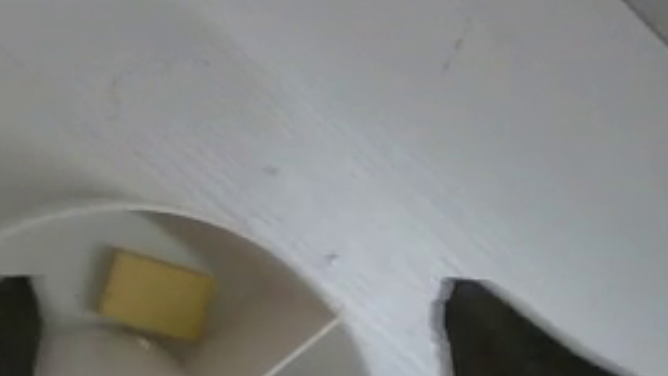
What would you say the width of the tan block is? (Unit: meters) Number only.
0.023

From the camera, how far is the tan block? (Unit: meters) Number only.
0.305

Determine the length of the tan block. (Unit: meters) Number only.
0.033

